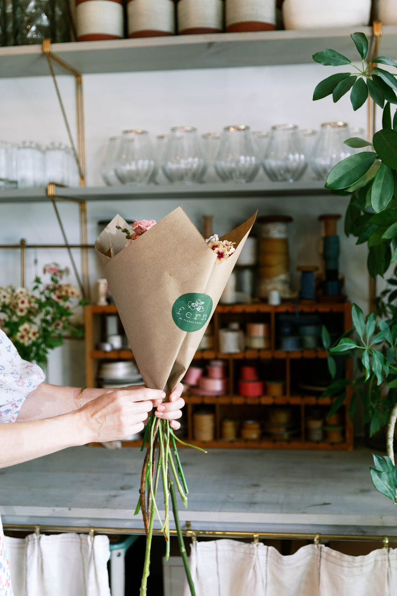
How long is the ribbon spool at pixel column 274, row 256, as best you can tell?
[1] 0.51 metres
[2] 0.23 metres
2
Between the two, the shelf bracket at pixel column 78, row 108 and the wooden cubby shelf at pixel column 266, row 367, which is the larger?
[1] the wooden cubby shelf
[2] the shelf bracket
1
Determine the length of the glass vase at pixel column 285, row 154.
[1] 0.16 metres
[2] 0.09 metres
1
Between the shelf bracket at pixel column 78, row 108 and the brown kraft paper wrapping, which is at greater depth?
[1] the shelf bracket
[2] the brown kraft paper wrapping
1
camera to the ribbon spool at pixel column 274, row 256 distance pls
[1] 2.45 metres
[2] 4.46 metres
1
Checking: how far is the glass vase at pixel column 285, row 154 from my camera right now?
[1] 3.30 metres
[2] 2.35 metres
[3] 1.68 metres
2
